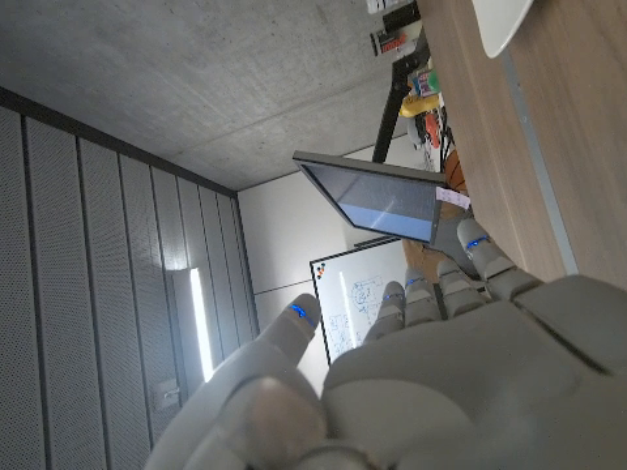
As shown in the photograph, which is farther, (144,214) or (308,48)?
(144,214)

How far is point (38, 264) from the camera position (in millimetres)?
1317

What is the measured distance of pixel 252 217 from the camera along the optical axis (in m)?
2.715

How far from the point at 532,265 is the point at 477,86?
0.651 ft

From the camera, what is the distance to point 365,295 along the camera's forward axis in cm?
200.8

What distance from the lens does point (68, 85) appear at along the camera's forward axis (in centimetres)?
140.5

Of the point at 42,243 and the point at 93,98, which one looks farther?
the point at 93,98

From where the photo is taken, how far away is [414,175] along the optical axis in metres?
0.620

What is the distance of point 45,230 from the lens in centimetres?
136.9

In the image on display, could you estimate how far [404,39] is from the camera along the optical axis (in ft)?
3.666

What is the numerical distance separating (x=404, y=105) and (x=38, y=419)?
5.934 feet

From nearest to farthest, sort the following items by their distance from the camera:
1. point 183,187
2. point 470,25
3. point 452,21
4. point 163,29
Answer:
point 470,25
point 452,21
point 163,29
point 183,187

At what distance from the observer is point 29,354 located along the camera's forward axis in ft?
3.972

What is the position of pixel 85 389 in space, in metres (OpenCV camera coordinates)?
(-0.947, 0.605, 1.337)

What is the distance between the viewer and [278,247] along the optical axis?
258.4cm

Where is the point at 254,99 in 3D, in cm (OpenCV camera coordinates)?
(-30.9, -67.4, 167.3)

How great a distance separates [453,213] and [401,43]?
0.918 meters

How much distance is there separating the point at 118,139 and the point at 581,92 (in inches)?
82.14

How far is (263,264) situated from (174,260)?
80.2 centimetres

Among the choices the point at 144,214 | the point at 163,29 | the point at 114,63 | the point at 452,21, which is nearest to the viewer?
the point at 452,21

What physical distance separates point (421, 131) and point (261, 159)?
1202 mm

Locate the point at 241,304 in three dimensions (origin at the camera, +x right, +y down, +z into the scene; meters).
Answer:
(-0.572, 0.528, 2.438)
